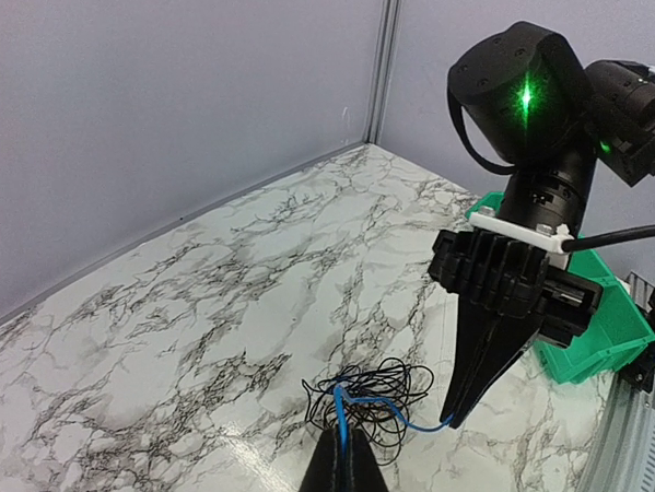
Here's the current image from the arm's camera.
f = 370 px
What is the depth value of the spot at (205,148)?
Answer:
60.4 cm
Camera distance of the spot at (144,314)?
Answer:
46.0 cm
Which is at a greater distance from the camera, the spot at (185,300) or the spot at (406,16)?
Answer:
the spot at (406,16)
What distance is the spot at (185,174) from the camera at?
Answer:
60.0 cm
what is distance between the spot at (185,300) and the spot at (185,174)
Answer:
23.4 cm
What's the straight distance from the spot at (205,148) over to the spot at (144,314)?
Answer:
30.2 cm
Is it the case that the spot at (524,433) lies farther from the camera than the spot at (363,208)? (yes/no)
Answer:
no
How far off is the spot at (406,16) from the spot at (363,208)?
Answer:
47.8 cm
